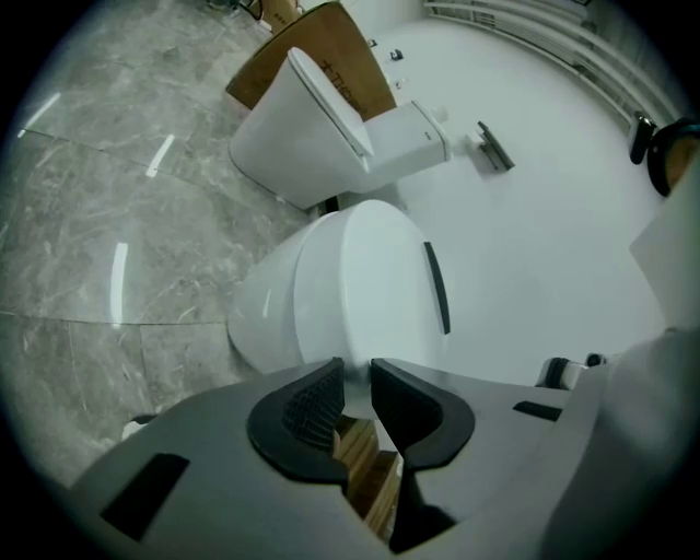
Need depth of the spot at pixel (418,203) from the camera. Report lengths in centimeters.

approx. 74.5 centimeters

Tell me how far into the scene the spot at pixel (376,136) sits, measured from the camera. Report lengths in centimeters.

approx. 56.6 centimeters

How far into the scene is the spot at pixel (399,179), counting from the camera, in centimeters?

approx. 80.2 centimeters

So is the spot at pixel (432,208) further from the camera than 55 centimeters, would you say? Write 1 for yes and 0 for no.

1

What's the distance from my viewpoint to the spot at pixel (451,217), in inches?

approx. 26.3 inches

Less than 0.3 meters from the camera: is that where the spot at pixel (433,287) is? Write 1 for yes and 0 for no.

0

